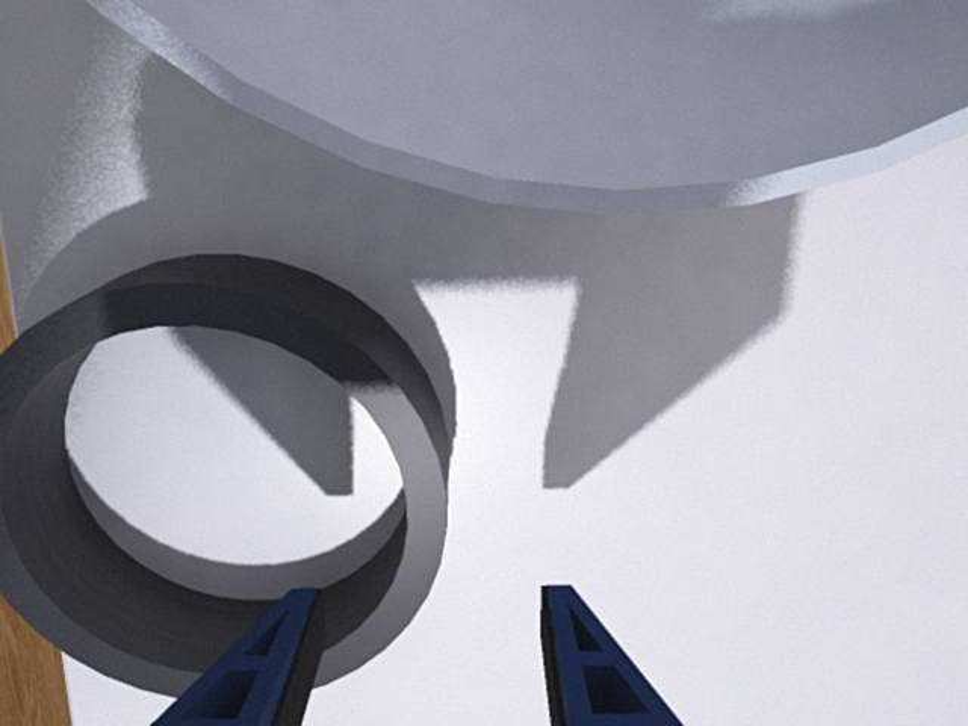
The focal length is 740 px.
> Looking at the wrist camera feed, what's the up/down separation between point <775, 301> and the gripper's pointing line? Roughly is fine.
5 centimeters up
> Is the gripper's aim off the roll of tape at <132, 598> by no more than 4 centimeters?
nope
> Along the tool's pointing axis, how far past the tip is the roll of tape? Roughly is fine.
2 centimeters
